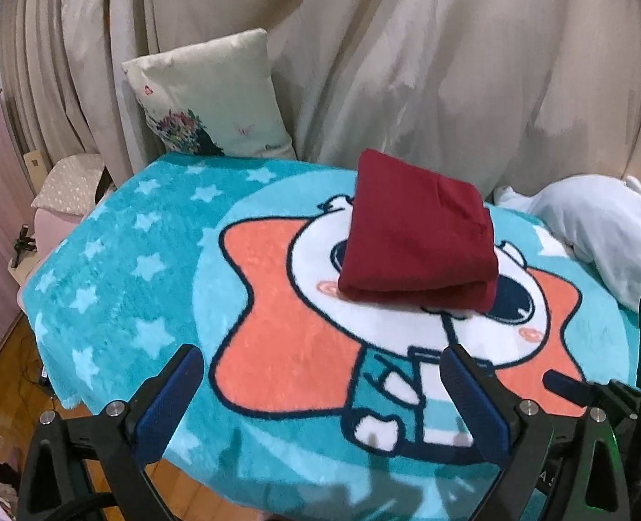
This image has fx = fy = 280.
From point (x=111, y=227), how far is point (x=185, y=227)?
(A) 15.9 centimetres (B) 7.5 centimetres (C) 33.7 centimetres
-> (A)
From point (x=241, y=196), how far is point (x=369, y=244)?
(A) 9.1 centimetres (B) 5.5 centimetres (C) 25.4 centimetres (D) 15.2 centimetres
-> (C)
From point (x=507, y=408), how far is point (x=443, y=332)?
(A) 7.2 centimetres (B) 23.6 centimetres (C) 4.0 centimetres (D) 13.1 centimetres
-> (B)
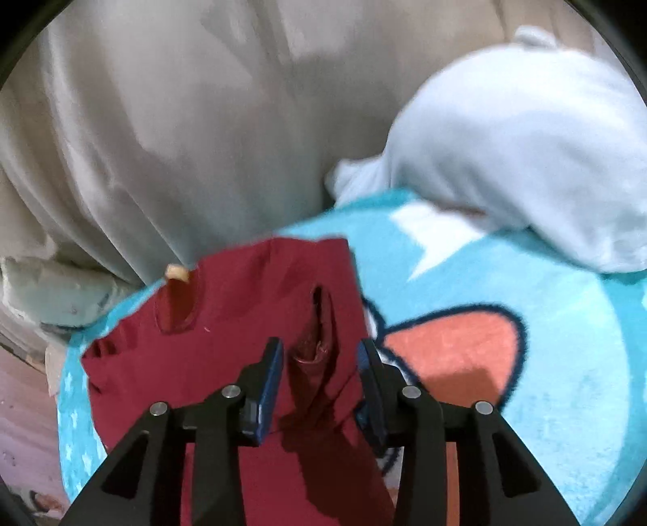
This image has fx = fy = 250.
From point (x=315, y=307), how far is point (x=531, y=262)?
(A) 41.3 centimetres (B) 21.3 centimetres (C) 80.3 centimetres
-> (B)
From point (x=396, y=291), how far is point (x=132, y=202)?
(A) 17.0 centimetres (B) 34.6 centimetres
-> (B)
From point (x=200, y=193), how far is point (x=314, y=214)?
(A) 16.3 centimetres (B) 23.8 centimetres (C) 7.6 centimetres (D) 11.1 centimetres
-> (A)
